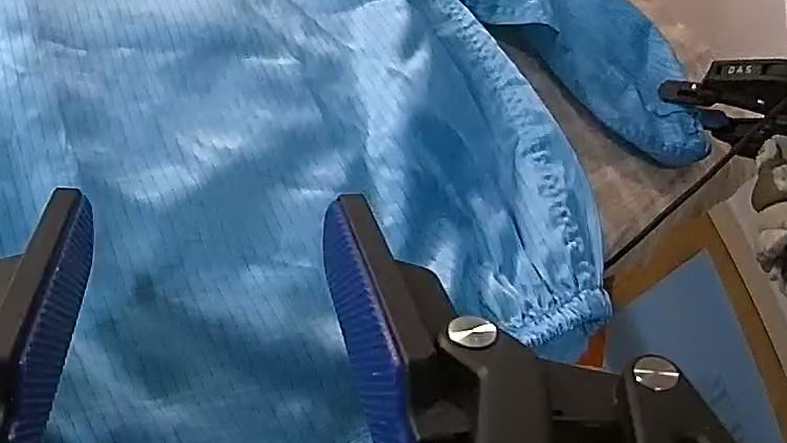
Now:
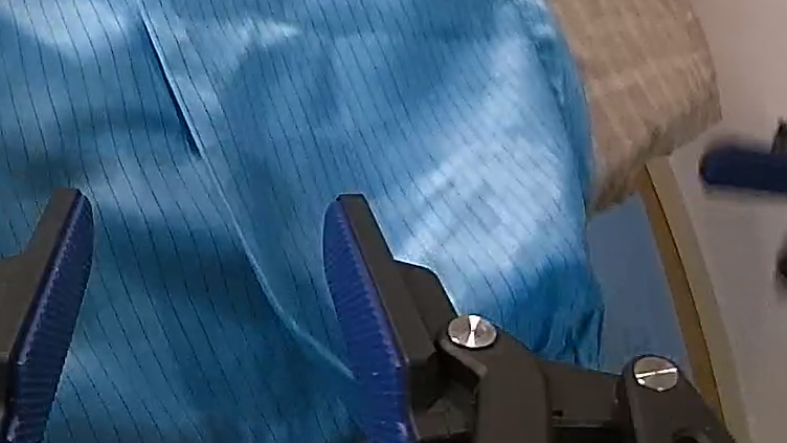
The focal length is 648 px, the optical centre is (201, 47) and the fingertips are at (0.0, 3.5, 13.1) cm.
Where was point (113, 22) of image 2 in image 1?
[190, 178]
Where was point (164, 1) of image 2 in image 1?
[228, 157]
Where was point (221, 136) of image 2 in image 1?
[279, 239]
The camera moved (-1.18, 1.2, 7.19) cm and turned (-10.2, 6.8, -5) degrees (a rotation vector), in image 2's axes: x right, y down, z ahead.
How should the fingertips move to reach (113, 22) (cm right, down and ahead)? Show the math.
Same point in image 1: (190, 178)
Lens distortion: too large to triangulate
Depth by eye ≈ 18.9 cm
Right of the camera = (x − centre x) × depth ÷ focal length = (113 − 201) × 18.9 ÷ 648 = -2.6 cm
Down from the camera = (y − centre y) × depth ÷ focal length = (22 − 47) × 18.9 ÷ 648 = -0.7 cm
From the fingertips = (right, down, depth) − fingertips = (-2.6, -0.7, 18.9) − (0.0, 3.5, 13.1) = (-2.6, -4.2, 5.8) cm
Would closing now pinch that exact spot? no
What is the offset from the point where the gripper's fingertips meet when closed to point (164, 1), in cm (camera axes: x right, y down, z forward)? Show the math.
Same point in image 1: (228, 157)
Lens distortion: too large to triangulate
Depth by eye ≈ 20.3 cm
Right of the camera = (x − centre x) × depth ÷ focal length = (164 − 201) × 20.3 ÷ 648 = -1.2 cm
Down from the camera = (y − centre y) × depth ÷ focal length = (1 − 47) × 20.3 ÷ 648 = -1.4 cm
From the fingertips = (right, down, depth) − fingertips = (-1.2, -1.4, 20.3) − (0.0, 3.5, 13.1) = (-1.2, -4.9, 7.2) cm
Would closing now pinch that exact spot? no
